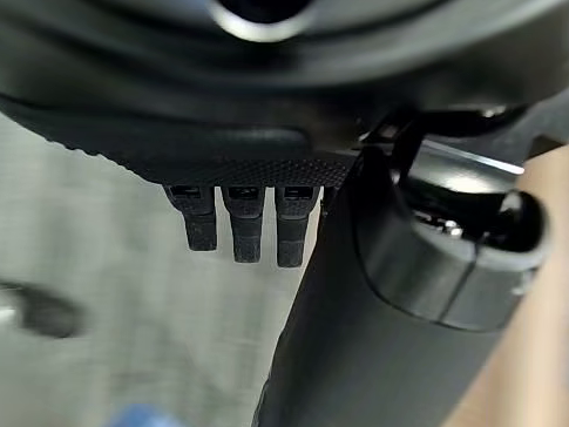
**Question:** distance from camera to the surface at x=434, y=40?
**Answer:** 5.0 cm or so.

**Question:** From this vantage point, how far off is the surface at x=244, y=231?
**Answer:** I'd estimate 15.2 cm.

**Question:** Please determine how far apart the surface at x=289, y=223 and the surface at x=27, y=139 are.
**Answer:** Approximately 48.6 cm.

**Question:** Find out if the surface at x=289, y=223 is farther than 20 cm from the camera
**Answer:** No

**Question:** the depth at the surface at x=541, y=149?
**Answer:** The surface at x=541, y=149 sits about 6.3 cm away.

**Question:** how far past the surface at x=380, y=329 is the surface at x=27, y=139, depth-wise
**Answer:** 40.9 cm farther.

